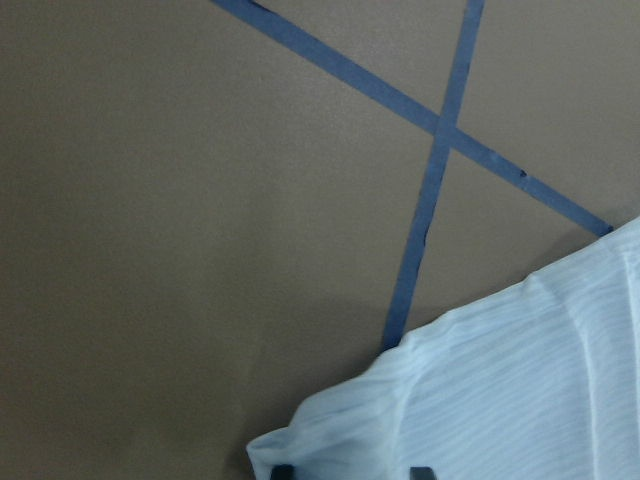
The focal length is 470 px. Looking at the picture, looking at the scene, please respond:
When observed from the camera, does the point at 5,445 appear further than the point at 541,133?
No

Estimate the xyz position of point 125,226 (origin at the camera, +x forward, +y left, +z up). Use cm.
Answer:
(14.2, 5.9, 0.5)

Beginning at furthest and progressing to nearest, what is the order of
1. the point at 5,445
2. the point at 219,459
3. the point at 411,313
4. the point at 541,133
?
the point at 541,133 → the point at 411,313 → the point at 219,459 → the point at 5,445

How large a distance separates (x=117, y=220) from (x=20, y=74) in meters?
0.048

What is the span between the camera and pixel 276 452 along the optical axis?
0.507ft

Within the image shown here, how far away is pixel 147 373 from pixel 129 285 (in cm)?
2.8

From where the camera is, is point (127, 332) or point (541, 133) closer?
point (127, 332)

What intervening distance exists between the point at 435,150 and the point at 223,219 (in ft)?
0.324

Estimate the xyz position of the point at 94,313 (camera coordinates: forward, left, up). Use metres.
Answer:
(0.138, 0.067, -0.021)

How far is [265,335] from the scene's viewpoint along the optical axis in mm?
159

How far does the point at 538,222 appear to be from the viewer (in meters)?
0.227

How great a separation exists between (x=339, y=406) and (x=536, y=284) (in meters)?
0.117

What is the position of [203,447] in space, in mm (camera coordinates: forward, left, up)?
(150, 38, -66)

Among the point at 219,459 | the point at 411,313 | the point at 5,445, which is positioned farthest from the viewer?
the point at 411,313

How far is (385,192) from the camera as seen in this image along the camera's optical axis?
18.6 centimetres

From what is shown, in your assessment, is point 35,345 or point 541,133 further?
point 541,133

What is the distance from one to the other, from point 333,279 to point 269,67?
0.080m

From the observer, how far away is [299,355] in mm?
164

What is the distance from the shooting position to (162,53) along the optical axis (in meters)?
0.149

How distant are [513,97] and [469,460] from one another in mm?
167

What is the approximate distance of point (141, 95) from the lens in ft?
0.480

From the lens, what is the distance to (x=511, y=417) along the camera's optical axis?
0.691 feet

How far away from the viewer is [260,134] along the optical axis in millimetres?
163
